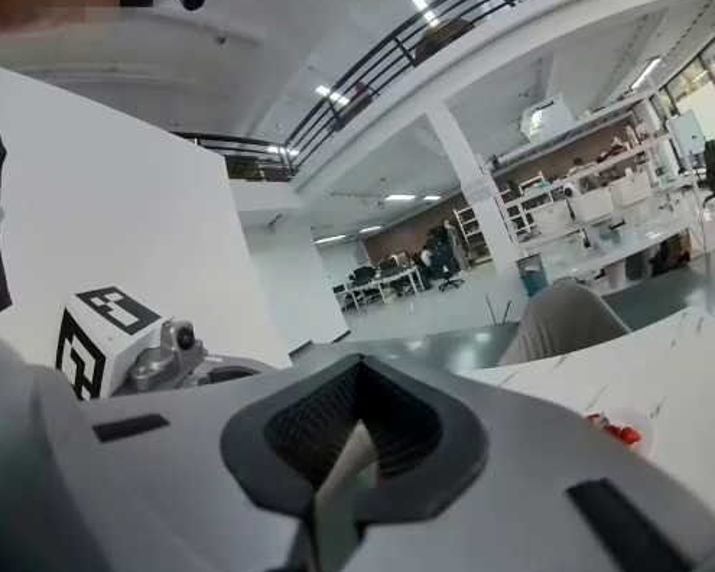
[request] I'm trying to tell which is farther from the camera, point <262, 94> or point <319, 159>.
[reply] Point <262, 94>.
[request] Point <202, 81> is it farther from camera than point <423, 210>?
[reply] No.
[request] Point <548, 159> or point <231, 234>: which one is farther away from the camera?
[reply] Point <548, 159>.
[request] Straight-line distance, point <423, 210> to point <231, 234>? In cm, please.
[reply] Roughly 478 cm.
